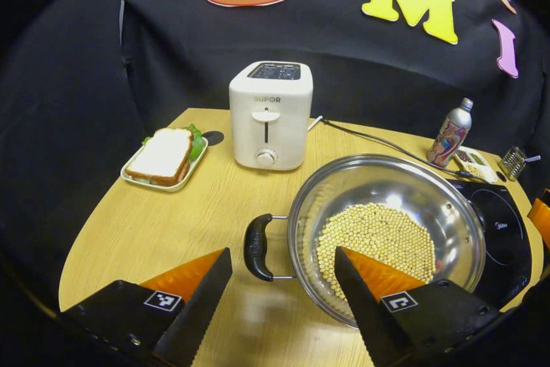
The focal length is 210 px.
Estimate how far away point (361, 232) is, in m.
0.25
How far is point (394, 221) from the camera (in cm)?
26.7
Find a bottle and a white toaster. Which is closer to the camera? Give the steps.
Bottle: at (455, 128), depth ≈ 31.7 cm
White toaster: at (272, 86), depth ≈ 25.3 cm
Depths: 25.3 < 31.7
Closer to the camera: white toaster
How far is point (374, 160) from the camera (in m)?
0.27
